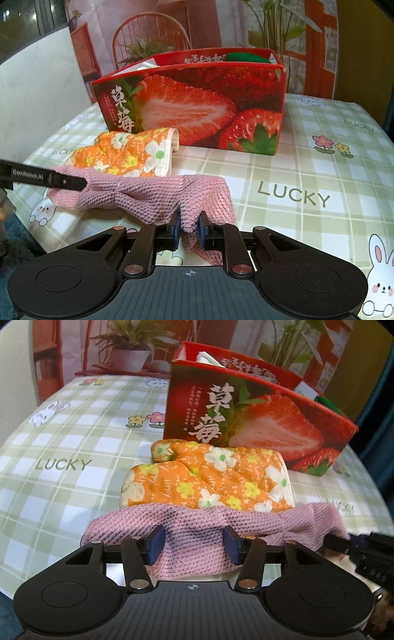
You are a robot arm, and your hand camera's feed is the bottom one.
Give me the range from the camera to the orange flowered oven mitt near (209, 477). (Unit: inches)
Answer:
9.3 inches.
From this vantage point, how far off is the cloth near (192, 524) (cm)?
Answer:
14.8 centimetres.
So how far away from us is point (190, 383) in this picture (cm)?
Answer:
19.3 centimetres.
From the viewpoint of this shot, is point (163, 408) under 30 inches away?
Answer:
Yes.
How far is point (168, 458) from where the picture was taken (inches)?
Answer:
9.9 inches.
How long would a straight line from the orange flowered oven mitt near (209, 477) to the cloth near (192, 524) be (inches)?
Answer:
3.9 inches.
